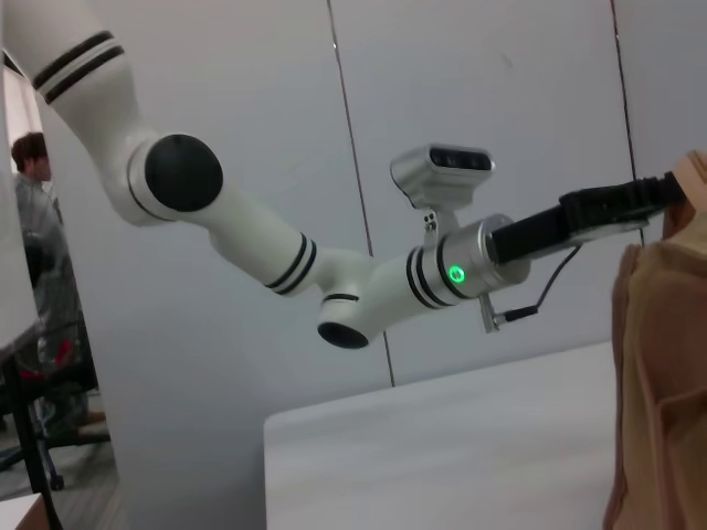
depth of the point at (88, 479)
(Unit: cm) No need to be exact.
275 cm
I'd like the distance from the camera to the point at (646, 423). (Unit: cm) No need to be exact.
34 cm
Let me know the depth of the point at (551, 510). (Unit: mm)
543 mm
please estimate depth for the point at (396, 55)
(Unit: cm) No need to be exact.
91 cm
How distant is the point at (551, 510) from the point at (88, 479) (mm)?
2631 mm
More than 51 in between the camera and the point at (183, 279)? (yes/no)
no
